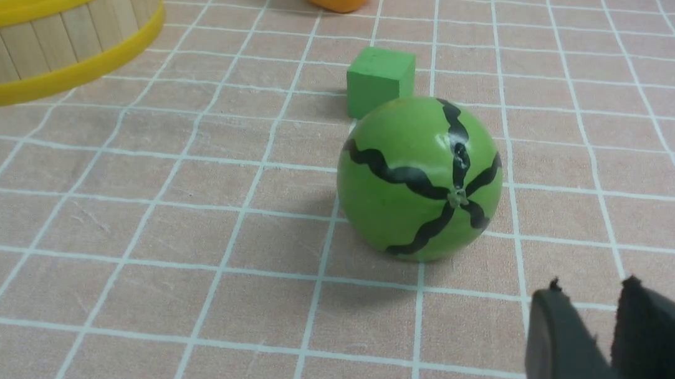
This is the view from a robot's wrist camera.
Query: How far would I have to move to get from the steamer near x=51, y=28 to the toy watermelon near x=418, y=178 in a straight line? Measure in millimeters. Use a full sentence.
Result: A string stretched from the steamer near x=51, y=28 to the toy watermelon near x=418, y=178 would measure 281 mm.
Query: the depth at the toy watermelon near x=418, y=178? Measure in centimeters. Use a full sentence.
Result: The toy watermelon near x=418, y=178 lies at roughly 22.9 cm from the camera.
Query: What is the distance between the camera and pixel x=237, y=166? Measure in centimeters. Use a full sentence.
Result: Pixel x=237, y=166 has a depth from the camera of 34.0 cm.
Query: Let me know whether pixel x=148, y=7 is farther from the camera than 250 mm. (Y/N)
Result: Y
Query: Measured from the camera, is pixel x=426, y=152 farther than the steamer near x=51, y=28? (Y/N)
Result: N
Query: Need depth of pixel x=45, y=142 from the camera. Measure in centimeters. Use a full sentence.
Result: Looking through the camera, pixel x=45, y=142 is about 36.0 cm away.
